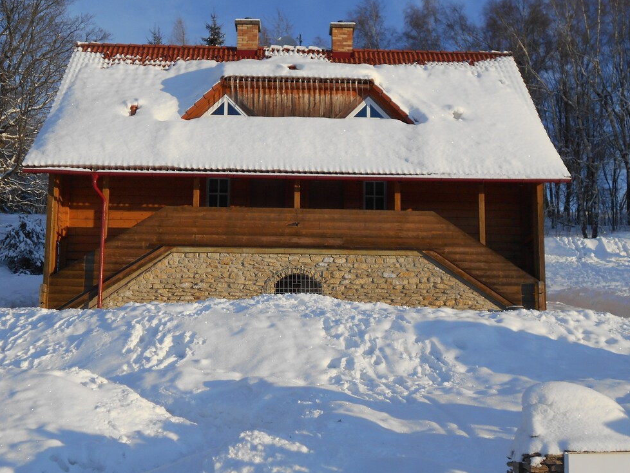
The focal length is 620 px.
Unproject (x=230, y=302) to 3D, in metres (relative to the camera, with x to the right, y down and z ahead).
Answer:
(-1.55, 1.21, 11.32)

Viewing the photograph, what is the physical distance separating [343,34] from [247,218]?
8.49 meters

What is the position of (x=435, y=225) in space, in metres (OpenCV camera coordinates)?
(2.64, -0.23, 13.81)

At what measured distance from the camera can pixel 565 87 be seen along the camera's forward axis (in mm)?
30348

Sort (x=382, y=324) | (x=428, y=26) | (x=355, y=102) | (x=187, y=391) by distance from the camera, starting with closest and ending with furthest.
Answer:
(x=187, y=391), (x=382, y=324), (x=355, y=102), (x=428, y=26)

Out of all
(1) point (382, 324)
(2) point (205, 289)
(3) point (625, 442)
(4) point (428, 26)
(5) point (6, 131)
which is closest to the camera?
(3) point (625, 442)

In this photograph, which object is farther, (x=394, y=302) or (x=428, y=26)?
(x=428, y=26)

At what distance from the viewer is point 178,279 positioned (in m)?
13.3

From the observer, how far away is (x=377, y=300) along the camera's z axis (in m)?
13.5

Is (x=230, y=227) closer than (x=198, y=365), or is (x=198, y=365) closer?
(x=198, y=365)

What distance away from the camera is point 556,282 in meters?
20.9

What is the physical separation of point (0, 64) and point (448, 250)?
56.9 ft

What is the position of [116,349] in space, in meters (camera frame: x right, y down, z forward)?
(-2.93, 1.67, 9.11)

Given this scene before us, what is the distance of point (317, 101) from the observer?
1621 cm

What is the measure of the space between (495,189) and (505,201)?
40 centimetres

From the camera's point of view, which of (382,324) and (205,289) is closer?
(382,324)

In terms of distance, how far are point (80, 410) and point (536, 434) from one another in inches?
181

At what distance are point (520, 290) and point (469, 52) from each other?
854cm

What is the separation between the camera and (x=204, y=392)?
25.1 ft

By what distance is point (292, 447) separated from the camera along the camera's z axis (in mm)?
6019

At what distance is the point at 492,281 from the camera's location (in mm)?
13727

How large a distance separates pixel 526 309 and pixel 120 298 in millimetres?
8554

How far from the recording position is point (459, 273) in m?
13.5
